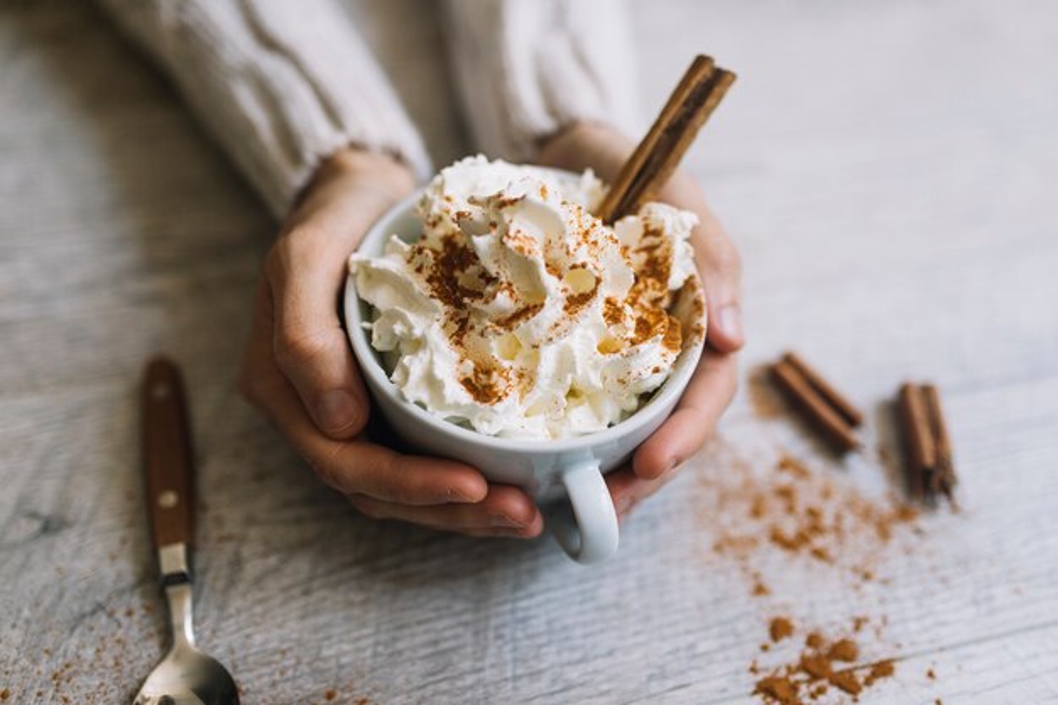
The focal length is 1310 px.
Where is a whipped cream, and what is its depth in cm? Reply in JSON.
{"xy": [529, 301], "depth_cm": 40.4}
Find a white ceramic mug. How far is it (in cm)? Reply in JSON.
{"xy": [518, 453], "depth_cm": 38.5}
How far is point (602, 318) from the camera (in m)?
0.404
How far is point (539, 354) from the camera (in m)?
0.399
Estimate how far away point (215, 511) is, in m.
0.465
